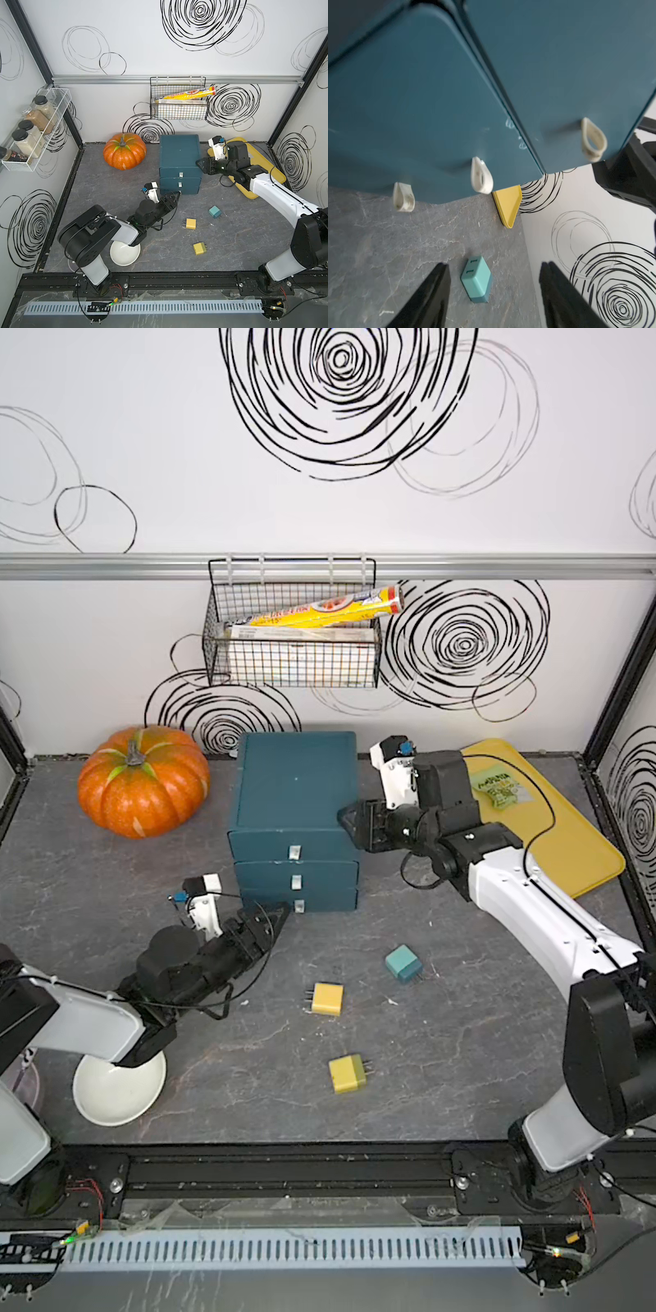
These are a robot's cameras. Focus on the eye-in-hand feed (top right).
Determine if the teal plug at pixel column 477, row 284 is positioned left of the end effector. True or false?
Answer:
true
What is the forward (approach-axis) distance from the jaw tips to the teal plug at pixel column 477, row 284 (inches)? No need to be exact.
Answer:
Approx. 4 inches.
